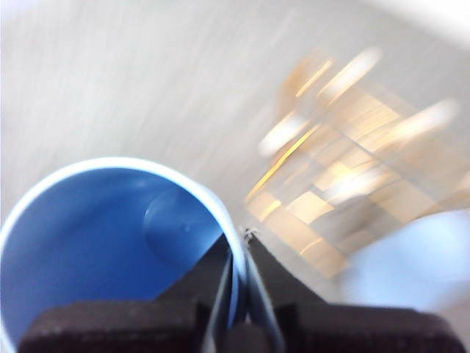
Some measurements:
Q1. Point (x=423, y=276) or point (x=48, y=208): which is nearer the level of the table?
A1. It's point (x=423, y=276).

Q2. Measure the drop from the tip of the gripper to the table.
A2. The tips are 10.9 in up.

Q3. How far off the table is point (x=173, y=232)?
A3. It's 8.7 in up.

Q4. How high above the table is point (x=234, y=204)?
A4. Its height is 0.0 in.

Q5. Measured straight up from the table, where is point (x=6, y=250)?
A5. Its height is 11.7 in.

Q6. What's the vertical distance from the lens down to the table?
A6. It's 16.1 in up.

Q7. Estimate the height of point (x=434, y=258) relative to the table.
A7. It's 5.7 in up.

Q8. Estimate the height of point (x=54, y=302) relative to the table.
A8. Its height is 10.6 in.

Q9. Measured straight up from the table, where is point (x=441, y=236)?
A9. Its height is 5.8 in.

